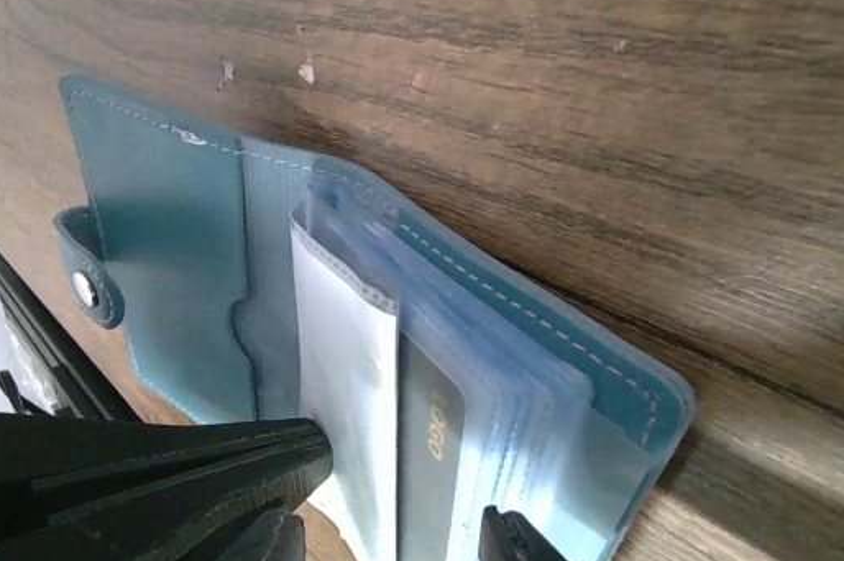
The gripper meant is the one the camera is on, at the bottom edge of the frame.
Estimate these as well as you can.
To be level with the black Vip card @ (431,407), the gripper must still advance 1.9 centimeters.
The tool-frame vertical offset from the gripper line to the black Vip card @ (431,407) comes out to 1.3 centimeters up.
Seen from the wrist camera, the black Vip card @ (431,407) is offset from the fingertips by 0.6 centimeters to the right.
